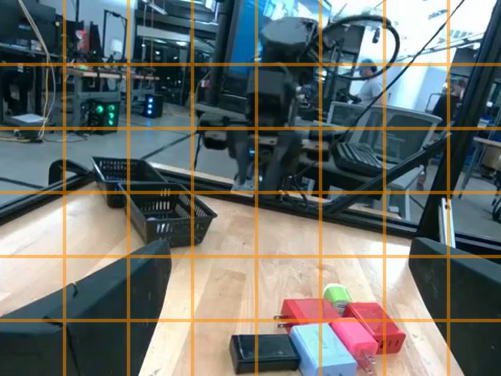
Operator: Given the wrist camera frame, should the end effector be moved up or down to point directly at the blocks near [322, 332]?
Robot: down
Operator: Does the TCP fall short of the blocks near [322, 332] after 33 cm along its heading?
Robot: no
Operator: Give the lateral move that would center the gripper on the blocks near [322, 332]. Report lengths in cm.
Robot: 5.8 cm to the right
